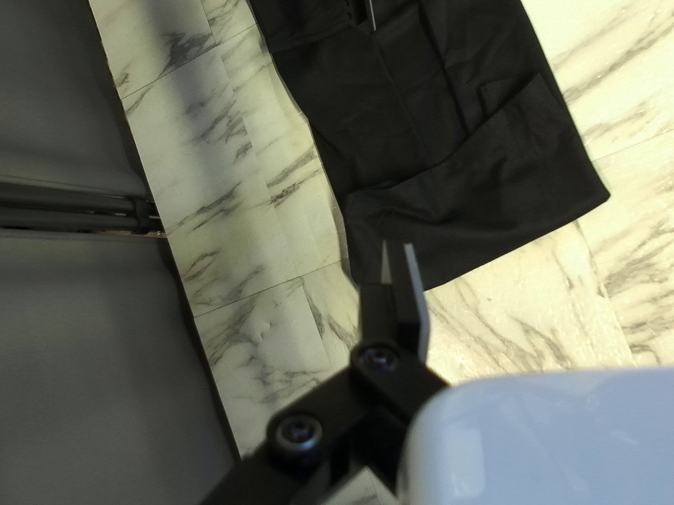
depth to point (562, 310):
52 cm.
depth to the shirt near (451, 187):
53 cm.
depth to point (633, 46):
50 cm.
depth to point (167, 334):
62 cm.
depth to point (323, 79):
59 cm.
